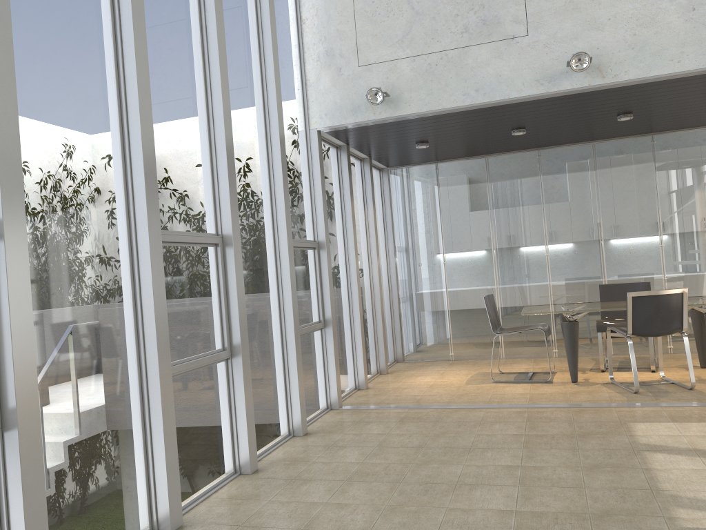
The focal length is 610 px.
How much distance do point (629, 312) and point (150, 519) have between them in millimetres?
4344

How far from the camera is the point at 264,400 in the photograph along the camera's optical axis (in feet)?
15.2

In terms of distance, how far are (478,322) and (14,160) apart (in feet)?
21.6

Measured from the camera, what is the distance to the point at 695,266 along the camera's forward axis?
24.2 ft

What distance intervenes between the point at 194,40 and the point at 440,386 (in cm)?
423

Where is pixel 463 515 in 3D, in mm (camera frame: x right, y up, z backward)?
(572, -1295, -3160)

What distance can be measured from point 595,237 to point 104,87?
6.33 meters

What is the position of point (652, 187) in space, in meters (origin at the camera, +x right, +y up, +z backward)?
(3.66, 0.95, -7.48)

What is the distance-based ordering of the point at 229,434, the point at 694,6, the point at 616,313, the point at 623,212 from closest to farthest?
the point at 229,434
the point at 694,6
the point at 616,313
the point at 623,212

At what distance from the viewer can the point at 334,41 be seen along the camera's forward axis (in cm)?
581

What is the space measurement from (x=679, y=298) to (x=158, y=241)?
15.0 feet

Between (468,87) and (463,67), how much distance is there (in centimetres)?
18

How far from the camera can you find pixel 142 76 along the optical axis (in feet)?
10.8

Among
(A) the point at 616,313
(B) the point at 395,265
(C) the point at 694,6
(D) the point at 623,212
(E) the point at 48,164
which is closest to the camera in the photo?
(E) the point at 48,164

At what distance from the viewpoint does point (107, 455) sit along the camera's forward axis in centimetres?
298

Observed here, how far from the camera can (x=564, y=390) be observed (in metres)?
5.88

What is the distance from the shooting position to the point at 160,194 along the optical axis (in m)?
3.57

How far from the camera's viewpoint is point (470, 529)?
2.99 m

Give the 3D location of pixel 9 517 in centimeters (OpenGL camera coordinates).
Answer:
(-134, -99, -239)

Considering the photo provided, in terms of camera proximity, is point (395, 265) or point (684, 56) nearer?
point (684, 56)

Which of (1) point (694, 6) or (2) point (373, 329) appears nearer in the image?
(1) point (694, 6)

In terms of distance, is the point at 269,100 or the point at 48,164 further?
the point at 269,100

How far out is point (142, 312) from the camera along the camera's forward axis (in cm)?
327
